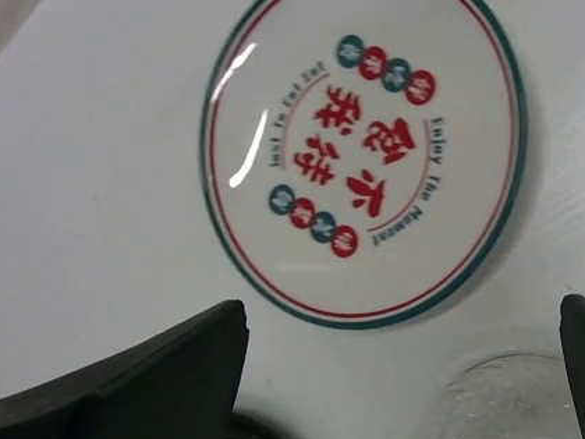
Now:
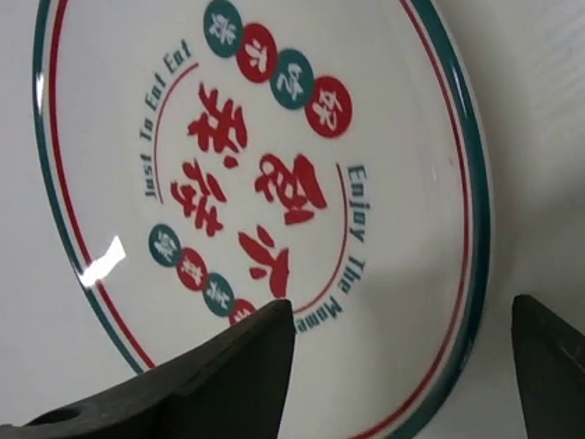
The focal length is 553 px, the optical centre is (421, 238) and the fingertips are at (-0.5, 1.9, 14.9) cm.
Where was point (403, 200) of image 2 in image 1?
[468, 133]
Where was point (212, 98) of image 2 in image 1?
[336, 93]
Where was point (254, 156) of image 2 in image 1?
[364, 124]
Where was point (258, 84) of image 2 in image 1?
[372, 80]
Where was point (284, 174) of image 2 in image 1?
[386, 132]
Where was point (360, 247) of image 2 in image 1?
[437, 168]
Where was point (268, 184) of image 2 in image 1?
[373, 140]
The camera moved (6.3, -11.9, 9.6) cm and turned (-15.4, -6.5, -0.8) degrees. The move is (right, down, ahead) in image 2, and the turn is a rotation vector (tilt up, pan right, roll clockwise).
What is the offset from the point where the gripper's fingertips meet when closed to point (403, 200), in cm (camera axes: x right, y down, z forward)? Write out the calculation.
In image 1: (468, 133)
Lens distortion: small
With the camera's turn undone = (468, 133) rotated by (15.4, 6.5, 0.8) degrees = (543, -36)
Shift in y = -36 - 200 = -236 px
Pixels from centre = -36 - 238 = -274 px
Depth = (focal length * move down - pixels from centre * move ahead) / shift = (553 * (-11.9) - (-274) * 9.6) / (-236) = (-6580.7 - (-2630.4)) / (-236) = -3950.3 / (-236) = 16.7 cm
Right of the camera = (x - centre x) * depth / focal length = (403 - 421) * 16.7 / 553 = -0.5 cm
Down from the camera = (y - centre y) * depth / focal length = (200 - 238) * 16.7 / 553 = -1.1 cm
From the fingertips = (right, down, depth) - fingertips = (-0.5, -1.1, 16.7) - (-0.5, 1.9, 14.9) = (0.0, -3.0, 1.8) cm
Between the fingers? no
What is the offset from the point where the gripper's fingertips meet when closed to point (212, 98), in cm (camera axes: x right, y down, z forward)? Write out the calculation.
In image 1: (336, 93)
Lens distortion: small
With the camera's turn undone = (336, 93) rotated by (15.4, 6.5, 0.8) degrees = (397, -81)
Shift in x = 397 - 212 = 185 px
Pixels from centre = 397 - 421 = -24 px
Depth = (focal length * move right - pixels from centre * move ahead) / shift = (553 * 6.3 - (-24) * 9.6) / 185 = (3483.9 - (-230.4)) / 185 = 3714.3 / 185 = 20.1 cm
Right of the camera = (x - centre x) * depth / focal length = (212 - 421) * 20.1 / 553 = -7.6 cm
Down from the camera = (y - centre y) * depth / focal length = (98 - 238) * 20.1 / 553 = -5.1 cm
From the fingertips = (right, down, depth) - fingertips = (-7.6, -5.1, 20.1) - (-0.5, 1.9, 14.9) = (-7.1, -7.0, 5.2) cm
Between the fingers? no
